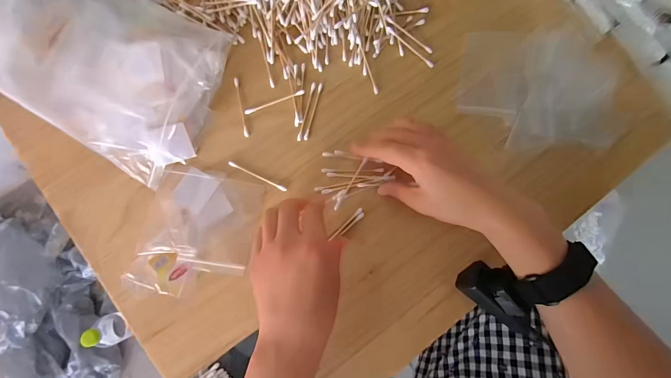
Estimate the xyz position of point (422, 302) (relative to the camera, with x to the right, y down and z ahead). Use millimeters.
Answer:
(97, 126, 324)

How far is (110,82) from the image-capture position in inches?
11.48

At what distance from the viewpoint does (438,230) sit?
33.5 centimetres

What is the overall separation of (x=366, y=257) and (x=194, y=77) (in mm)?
264

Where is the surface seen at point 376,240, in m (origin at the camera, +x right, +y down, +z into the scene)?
(0.046, 0.058, 0.329)

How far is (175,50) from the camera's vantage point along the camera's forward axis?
294 millimetres

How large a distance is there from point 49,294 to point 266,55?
0.809m

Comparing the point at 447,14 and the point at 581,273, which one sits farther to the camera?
the point at 447,14

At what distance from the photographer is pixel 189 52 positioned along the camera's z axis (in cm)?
29.6

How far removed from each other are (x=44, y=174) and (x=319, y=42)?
1.111 feet

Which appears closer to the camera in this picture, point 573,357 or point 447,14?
point 573,357

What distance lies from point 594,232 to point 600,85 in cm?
52.9

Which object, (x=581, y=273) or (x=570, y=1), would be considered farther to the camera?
(x=570, y=1)

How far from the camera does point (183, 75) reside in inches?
11.74

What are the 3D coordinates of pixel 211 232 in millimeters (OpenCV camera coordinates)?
(-134, 47, 312)

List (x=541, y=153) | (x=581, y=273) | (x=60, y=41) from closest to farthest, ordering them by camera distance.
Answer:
(x=581, y=273) < (x=60, y=41) < (x=541, y=153)

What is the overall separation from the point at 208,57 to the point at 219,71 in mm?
17

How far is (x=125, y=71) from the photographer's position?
0.961 feet

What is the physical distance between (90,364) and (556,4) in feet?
3.845

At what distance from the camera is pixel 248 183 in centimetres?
32.6

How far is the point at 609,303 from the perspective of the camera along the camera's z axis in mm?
236

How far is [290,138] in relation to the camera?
13.11 inches

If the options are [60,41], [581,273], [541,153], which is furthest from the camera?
[541,153]
